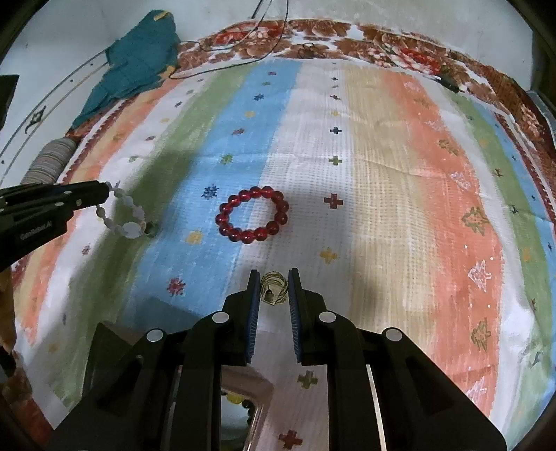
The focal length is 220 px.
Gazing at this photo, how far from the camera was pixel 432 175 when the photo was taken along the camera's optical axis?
0.723 ft

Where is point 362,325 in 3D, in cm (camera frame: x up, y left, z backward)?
(-8.4, -7.1, -15.6)

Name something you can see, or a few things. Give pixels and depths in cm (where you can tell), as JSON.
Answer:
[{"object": "box", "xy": [243, 392], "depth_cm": 13.8}, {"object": "red bead bracelet", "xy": [253, 214]}, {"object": "white bracelet", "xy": [124, 216]}, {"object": "striped cloth", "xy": [383, 172], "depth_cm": 22.8}]

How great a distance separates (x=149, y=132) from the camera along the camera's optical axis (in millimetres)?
346

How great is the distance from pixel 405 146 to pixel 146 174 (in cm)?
38.7

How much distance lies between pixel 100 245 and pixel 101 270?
4.0 cm

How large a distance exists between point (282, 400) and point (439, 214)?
246mm

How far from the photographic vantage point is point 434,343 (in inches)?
5.34

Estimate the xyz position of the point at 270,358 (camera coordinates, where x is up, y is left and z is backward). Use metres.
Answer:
(-0.110, 0.006, -0.154)

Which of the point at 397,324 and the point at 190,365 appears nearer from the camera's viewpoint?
the point at 190,365

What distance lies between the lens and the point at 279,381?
0.465ft

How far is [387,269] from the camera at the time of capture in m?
0.177

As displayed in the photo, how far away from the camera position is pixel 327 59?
0.444m

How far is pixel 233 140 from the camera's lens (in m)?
0.291

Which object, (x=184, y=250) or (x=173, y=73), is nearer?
(x=184, y=250)

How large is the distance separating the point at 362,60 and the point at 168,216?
24.10 inches

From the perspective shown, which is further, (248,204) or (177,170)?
(177,170)

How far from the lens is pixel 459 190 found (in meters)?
0.206
